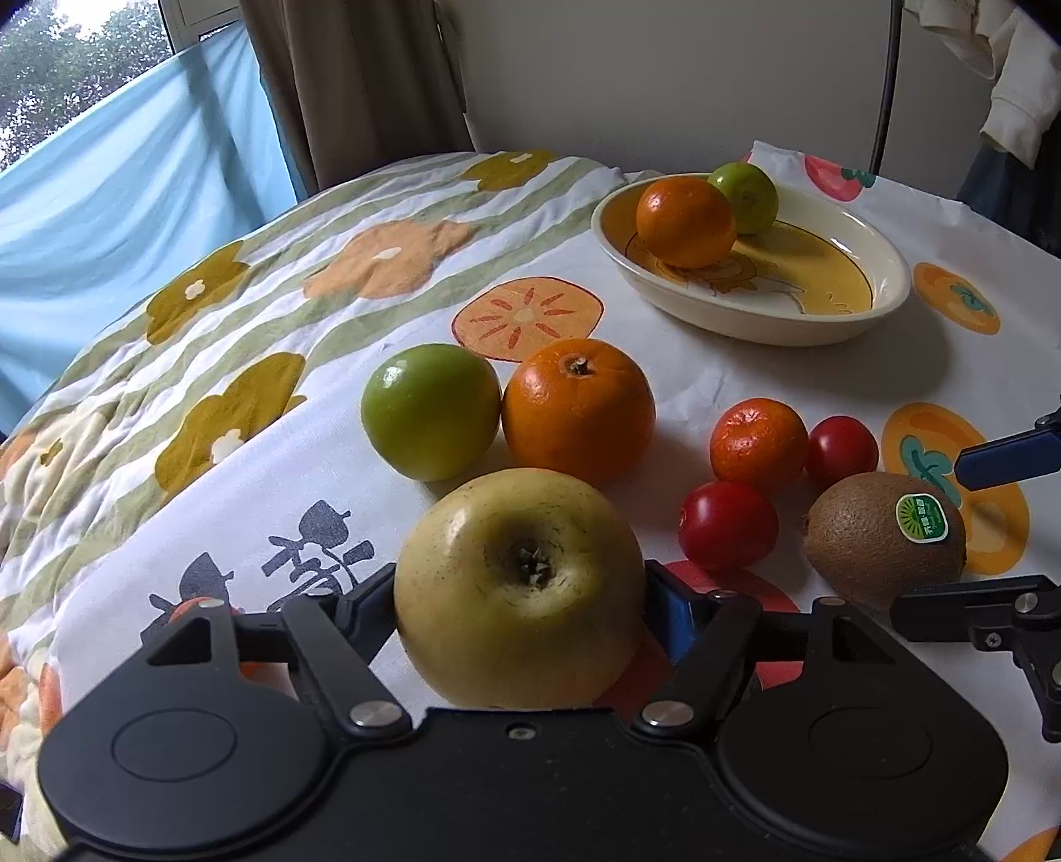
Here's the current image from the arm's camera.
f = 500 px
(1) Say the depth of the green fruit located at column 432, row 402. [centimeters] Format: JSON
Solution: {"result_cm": 17.6}
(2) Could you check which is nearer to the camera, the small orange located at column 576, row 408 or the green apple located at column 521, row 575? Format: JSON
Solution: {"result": "green apple"}
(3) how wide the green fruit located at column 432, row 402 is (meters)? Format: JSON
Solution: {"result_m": 0.052}
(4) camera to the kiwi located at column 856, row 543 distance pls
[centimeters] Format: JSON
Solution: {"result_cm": 13.0}
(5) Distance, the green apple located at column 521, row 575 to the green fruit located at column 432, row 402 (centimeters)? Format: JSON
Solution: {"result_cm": 8.6}
